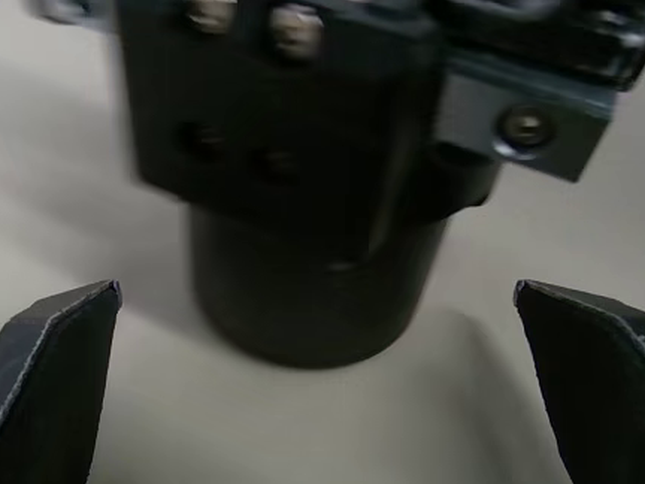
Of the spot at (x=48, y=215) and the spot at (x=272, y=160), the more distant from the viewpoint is the spot at (x=48, y=215).
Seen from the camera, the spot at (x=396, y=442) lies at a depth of 10.2 centimeters.
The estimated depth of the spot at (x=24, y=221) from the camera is 12.8 centimeters.
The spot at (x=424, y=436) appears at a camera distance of 10.3 centimeters.
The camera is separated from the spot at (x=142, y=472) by 9.2 centimeters.
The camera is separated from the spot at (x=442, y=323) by 12.0 centimeters.
